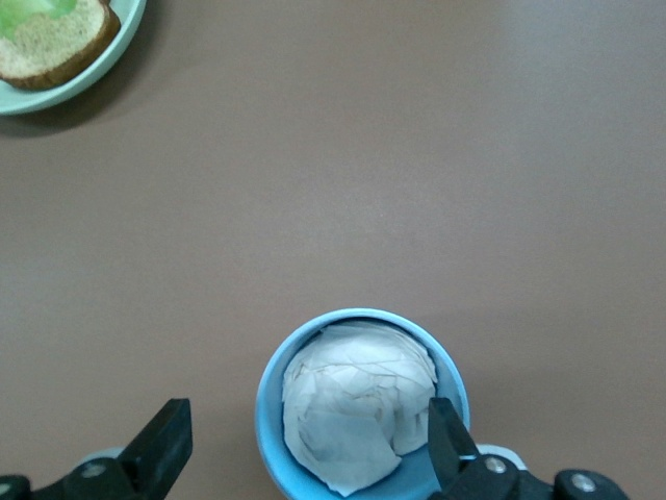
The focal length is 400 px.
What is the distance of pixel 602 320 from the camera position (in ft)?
0.781

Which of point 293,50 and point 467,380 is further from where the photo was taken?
point 293,50

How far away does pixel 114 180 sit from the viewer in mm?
273

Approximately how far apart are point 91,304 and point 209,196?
0.106 metres

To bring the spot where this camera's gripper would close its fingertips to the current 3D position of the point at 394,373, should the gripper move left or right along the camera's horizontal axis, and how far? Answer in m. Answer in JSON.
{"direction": "right", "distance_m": 0.035}

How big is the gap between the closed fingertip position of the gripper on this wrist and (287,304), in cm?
9.7

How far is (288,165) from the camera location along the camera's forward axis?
0.868 ft

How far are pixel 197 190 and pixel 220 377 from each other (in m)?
0.123

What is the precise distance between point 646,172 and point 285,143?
22.7cm

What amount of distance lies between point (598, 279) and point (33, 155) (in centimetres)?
38.2

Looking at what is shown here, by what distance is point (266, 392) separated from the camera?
0.168 metres

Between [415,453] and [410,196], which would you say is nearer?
[415,453]

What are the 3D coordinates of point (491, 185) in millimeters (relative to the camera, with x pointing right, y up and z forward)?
(98, 43, 252)

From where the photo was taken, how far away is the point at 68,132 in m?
0.280

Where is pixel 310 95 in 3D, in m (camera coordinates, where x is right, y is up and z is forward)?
(-0.017, 0.106, 0.269)

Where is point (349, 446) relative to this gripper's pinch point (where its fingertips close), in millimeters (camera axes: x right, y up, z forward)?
(16, -16, -1)

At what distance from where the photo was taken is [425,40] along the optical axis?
267 millimetres

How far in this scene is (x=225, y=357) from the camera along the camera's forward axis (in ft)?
0.831

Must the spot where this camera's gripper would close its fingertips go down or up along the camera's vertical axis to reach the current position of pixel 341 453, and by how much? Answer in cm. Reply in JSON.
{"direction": "down", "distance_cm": 1.8}

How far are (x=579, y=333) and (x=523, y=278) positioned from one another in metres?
0.045

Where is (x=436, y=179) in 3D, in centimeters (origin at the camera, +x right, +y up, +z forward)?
(6.4, 4.7, 25.6)

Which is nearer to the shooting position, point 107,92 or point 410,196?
point 410,196

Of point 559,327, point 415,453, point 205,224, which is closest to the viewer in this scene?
point 415,453

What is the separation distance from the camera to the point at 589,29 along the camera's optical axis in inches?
10.20

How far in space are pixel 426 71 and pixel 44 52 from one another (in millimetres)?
255

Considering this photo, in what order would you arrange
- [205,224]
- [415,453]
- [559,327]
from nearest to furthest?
[415,453]
[559,327]
[205,224]

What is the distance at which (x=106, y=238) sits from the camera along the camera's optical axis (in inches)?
10.60
